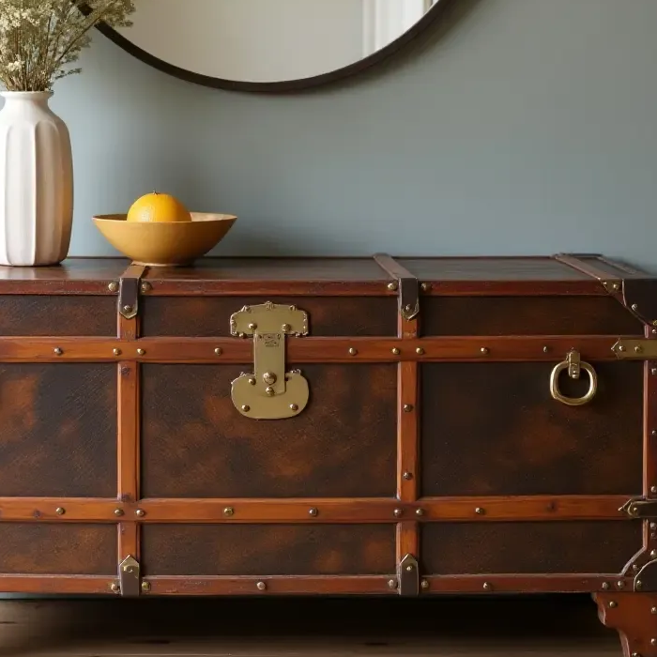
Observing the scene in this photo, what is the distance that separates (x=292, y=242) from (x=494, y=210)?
0.43m

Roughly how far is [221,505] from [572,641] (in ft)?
2.55

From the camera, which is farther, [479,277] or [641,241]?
[641,241]

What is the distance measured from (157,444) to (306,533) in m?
0.31

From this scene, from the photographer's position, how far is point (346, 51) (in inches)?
101

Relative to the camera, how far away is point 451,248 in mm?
2650

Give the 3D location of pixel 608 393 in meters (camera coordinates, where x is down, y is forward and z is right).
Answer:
(0.12, 2.24, 0.50)

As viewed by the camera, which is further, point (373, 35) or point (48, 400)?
point (373, 35)

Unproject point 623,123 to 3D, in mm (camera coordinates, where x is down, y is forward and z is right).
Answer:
(-434, 2641, 624)

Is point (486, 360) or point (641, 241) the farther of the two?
point (641, 241)

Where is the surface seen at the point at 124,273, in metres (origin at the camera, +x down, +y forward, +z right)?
(-0.10, 2.23, -0.37)

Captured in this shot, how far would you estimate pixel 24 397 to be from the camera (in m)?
2.17

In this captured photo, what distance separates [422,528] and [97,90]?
1.12 m

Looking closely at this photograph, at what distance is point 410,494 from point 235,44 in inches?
39.2

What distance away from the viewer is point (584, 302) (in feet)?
7.28

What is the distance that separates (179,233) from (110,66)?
492mm

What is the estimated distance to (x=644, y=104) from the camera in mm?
2640

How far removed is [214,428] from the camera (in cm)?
219

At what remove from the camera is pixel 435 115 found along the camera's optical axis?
8.59 ft

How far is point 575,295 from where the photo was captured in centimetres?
221

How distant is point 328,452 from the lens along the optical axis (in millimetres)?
2204
